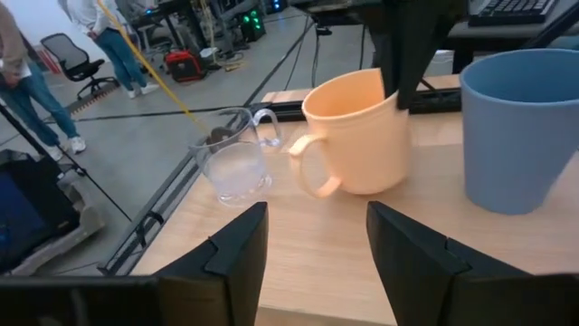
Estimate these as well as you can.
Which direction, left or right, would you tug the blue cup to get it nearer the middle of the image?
left
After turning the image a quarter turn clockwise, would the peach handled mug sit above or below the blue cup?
above
